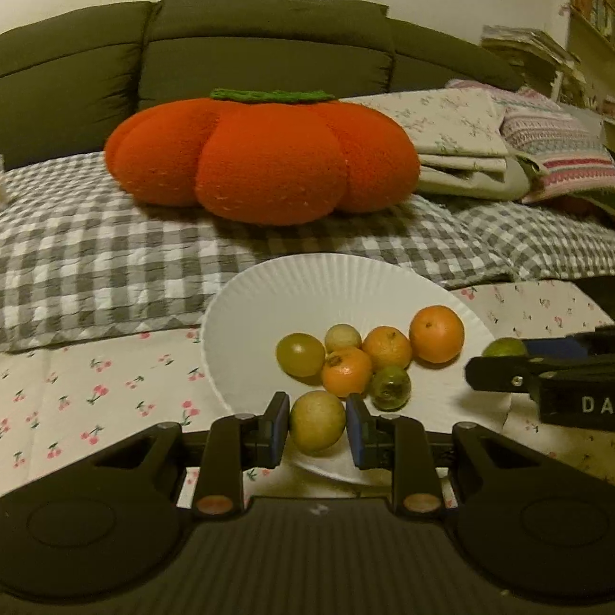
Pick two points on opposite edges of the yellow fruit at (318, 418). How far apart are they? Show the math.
True size ≈ 2.7 cm
Edges: (318, 390), (318, 452)
Apparent size = 452 - 390 = 62 px
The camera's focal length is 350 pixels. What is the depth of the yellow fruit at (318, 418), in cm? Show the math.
Distance = focal length * true size / apparent size = 350 * 2.7 / 62 = 15.2 cm
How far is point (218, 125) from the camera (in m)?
0.257
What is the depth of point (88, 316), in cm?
23.4
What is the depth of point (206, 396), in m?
0.217
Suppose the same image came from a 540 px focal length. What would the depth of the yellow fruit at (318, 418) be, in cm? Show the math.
Distance = focal length * true size / apparent size = 540 * 2.7 / 62 = 23.5 cm
